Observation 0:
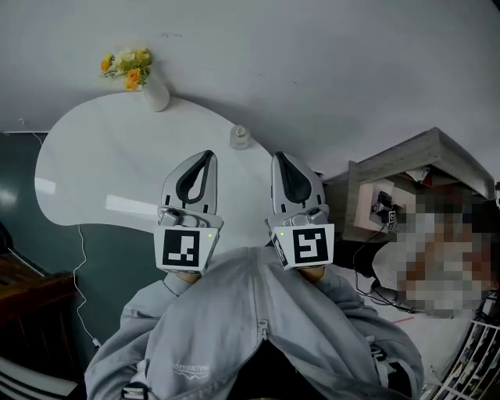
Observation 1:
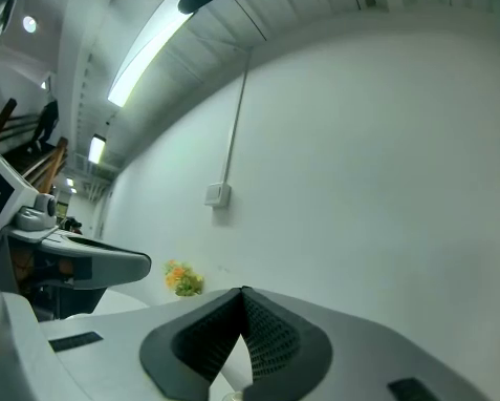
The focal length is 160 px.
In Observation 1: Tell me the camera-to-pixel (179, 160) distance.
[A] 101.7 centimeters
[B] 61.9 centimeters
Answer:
A
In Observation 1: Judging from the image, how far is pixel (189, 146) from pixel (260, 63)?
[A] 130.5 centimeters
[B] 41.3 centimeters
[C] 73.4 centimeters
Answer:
C
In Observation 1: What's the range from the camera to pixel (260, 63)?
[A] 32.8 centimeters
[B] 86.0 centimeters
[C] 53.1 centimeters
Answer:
B
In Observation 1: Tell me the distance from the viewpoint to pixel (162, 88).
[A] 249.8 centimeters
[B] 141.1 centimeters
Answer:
B
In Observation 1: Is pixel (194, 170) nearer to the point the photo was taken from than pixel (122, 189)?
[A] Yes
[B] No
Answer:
A
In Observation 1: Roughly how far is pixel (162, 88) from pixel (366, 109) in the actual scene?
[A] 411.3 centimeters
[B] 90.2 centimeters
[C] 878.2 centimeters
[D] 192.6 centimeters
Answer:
D
